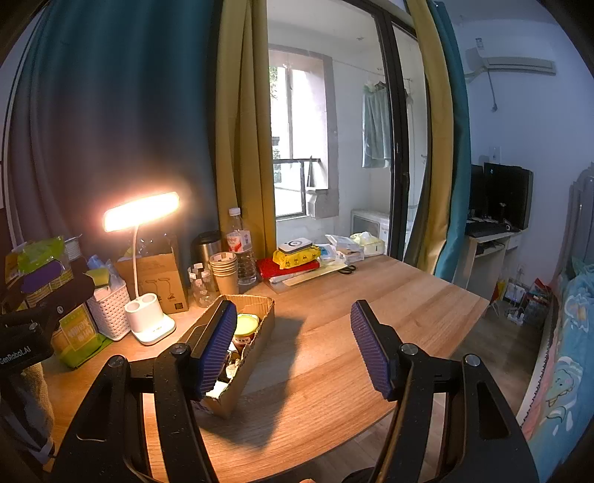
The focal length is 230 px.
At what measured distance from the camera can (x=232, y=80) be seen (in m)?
0.51

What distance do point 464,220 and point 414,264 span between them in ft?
1.30

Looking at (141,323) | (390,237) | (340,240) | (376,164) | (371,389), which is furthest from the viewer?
(376,164)

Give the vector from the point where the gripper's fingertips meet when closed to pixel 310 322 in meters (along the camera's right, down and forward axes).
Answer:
(0.036, 0.141, 0.358)

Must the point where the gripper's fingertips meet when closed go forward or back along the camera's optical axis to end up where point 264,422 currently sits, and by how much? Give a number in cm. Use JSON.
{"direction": "forward", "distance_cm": 12.7}

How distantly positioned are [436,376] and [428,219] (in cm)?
125.0

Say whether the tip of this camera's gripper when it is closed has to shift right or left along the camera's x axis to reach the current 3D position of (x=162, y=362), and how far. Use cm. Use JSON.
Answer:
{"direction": "left", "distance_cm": 4.9}

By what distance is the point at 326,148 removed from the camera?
2311 mm

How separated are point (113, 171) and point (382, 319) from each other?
2.571ft

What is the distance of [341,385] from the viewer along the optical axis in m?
0.32

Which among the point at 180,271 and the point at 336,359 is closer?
the point at 336,359

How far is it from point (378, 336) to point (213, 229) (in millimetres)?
620

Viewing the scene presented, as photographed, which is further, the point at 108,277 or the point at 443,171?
the point at 443,171

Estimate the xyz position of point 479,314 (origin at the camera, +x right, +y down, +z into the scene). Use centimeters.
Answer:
(45.2, 17.5, 39.8)

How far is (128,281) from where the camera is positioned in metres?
0.45

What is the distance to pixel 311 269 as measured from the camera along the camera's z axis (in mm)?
699

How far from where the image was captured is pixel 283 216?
2.59 m

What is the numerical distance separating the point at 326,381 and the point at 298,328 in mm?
155

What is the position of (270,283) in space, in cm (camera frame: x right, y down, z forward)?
(-6.8, 12.1, 66.6)

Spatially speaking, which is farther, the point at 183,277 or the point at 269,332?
the point at 183,277

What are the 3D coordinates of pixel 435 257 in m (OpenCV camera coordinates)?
(0.762, 0.080, 1.060)

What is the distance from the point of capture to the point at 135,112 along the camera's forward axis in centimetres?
43.8

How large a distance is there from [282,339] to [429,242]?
3.411ft

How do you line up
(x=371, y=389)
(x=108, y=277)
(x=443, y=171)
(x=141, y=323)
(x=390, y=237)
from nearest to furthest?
(x=371, y=389) → (x=108, y=277) → (x=141, y=323) → (x=443, y=171) → (x=390, y=237)

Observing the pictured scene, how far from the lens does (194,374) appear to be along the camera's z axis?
0.07 metres

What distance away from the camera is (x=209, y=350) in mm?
80

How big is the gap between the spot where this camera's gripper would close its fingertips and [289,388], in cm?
27.8
